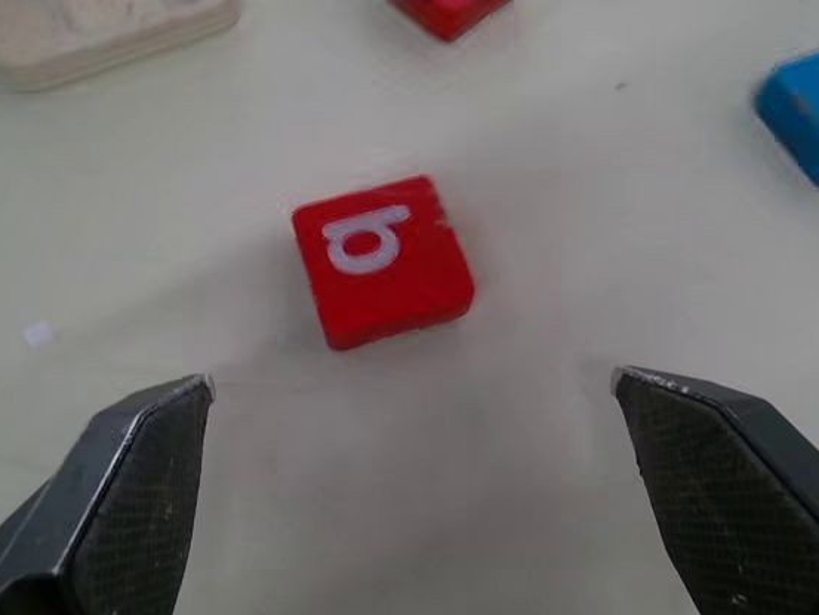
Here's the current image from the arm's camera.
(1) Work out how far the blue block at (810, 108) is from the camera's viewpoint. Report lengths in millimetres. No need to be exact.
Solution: 129mm or so.
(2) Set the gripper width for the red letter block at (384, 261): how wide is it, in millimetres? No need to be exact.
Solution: Roughly 30mm.
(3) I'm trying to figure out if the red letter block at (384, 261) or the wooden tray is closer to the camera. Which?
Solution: Looks like the red letter block.
